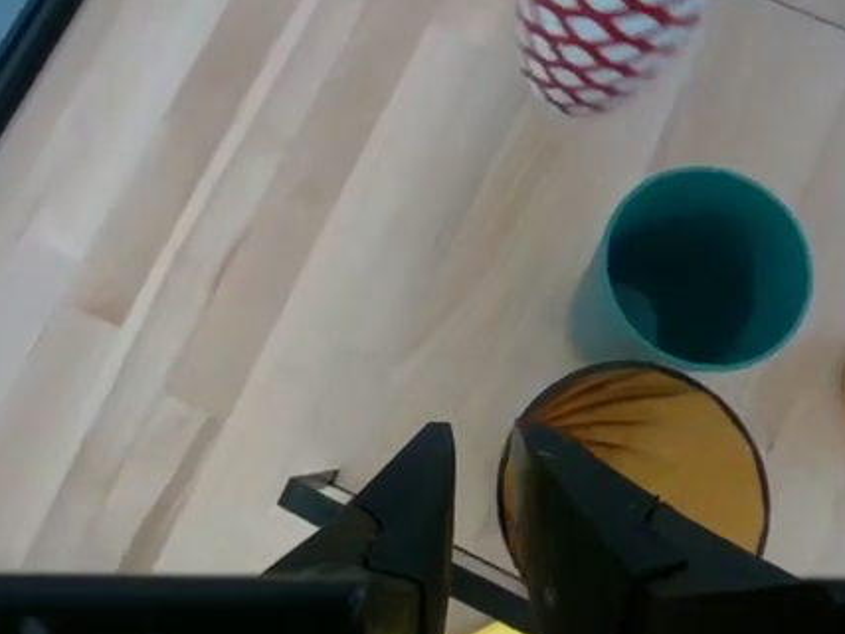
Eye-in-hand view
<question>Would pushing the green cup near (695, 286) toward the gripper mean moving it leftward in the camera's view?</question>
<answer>yes</answer>
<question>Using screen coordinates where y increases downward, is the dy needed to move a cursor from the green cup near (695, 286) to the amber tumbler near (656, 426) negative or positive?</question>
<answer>positive</answer>
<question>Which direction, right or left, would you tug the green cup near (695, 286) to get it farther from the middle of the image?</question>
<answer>right</answer>
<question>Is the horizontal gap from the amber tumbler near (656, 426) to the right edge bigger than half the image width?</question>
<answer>no</answer>
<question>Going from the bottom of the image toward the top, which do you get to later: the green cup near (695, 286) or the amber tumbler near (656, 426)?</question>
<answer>the green cup</answer>
